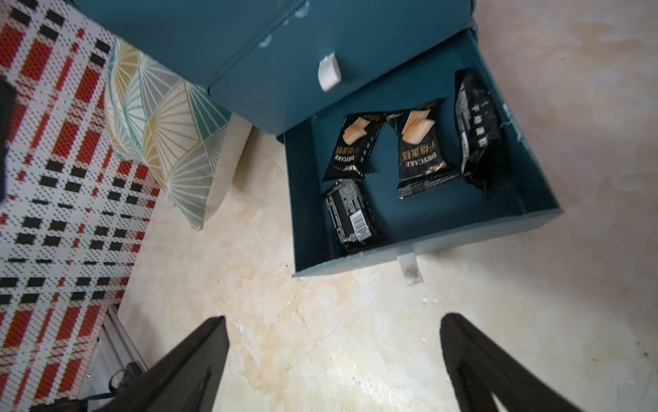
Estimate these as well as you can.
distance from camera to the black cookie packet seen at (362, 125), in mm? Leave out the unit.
250

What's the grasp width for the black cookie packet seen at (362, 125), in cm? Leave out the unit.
3.9

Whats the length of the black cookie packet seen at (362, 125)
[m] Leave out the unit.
0.075

